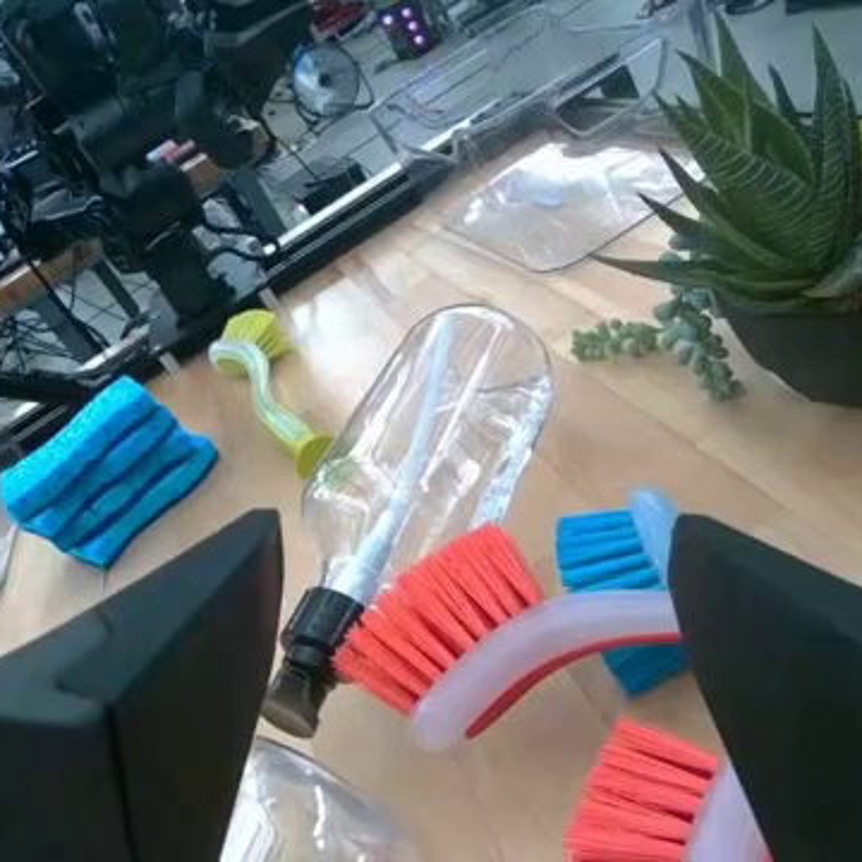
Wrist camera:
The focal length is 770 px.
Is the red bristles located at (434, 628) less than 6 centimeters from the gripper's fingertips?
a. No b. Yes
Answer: a. No
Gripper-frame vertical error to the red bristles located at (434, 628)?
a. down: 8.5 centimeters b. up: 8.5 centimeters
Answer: a. down: 8.5 centimeters
